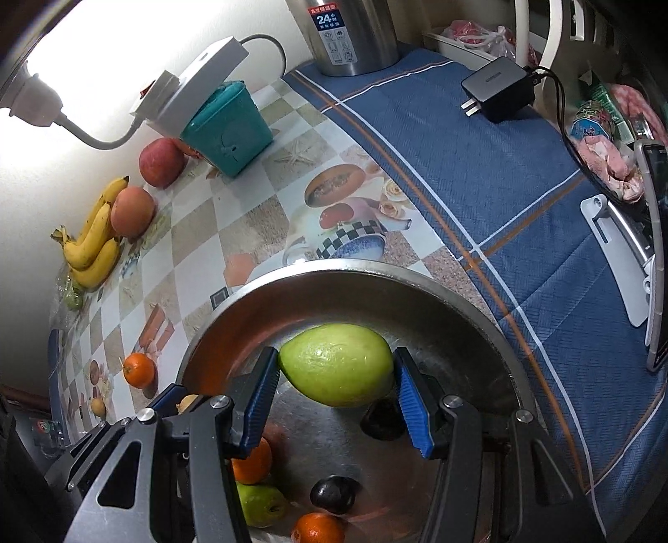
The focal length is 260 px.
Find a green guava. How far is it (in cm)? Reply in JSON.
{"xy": [337, 364], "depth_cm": 9.8}
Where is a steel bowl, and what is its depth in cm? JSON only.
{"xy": [316, 442], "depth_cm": 14.7}
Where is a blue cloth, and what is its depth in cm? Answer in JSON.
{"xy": [502, 191], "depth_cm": 15.6}
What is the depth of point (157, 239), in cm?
26.7
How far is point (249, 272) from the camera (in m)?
0.20
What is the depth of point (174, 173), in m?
0.29
